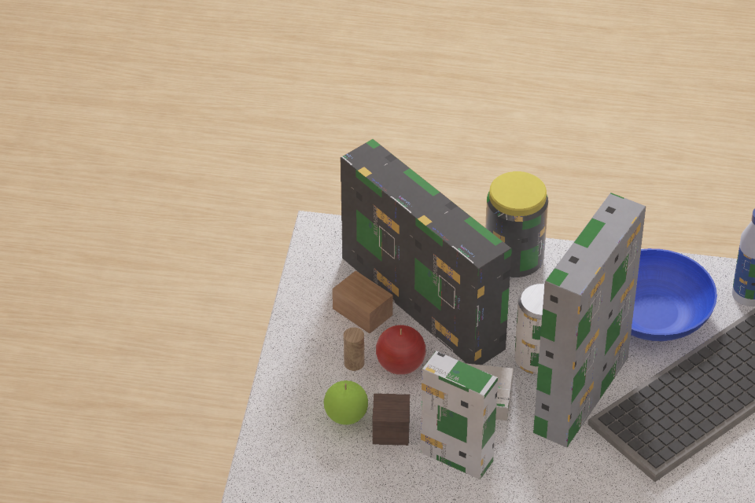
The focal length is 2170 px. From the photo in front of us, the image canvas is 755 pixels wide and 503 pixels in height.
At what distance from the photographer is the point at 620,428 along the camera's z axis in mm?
2930

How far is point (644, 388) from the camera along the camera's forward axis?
2.981 metres

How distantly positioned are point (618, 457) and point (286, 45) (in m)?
1.922

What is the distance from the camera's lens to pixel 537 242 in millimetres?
3110

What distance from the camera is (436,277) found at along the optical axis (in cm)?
298.3

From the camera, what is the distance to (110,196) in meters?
4.299

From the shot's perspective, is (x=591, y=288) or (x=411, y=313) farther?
(x=411, y=313)

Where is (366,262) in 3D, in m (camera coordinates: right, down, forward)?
(-0.015, 0.015, 3.125)

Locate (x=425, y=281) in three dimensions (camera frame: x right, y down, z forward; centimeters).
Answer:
(6.6, 4.2, 301.6)

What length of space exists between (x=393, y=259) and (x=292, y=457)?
32.8 cm

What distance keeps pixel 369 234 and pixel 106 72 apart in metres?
1.624

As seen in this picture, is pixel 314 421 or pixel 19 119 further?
pixel 19 119

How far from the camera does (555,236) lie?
166.08 inches

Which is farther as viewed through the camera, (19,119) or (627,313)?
(19,119)

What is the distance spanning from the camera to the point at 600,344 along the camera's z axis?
288.4 cm

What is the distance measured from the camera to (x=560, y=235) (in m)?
4.220

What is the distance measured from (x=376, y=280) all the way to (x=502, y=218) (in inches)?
8.21

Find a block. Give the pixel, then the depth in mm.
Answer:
(391, 419), 2901 mm
